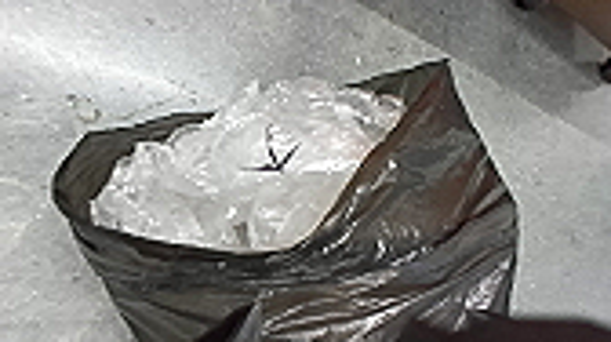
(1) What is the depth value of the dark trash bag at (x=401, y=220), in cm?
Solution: Approx. 16.4 cm
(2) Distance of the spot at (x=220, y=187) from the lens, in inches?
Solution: Approx. 6.5 in
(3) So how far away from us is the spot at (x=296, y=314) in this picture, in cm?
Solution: Approx. 16.4 cm
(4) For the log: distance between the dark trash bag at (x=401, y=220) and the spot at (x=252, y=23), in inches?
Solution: Approx. 12.4 in
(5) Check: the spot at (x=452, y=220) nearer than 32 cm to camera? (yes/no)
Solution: Yes
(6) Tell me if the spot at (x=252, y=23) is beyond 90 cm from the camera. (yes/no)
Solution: No
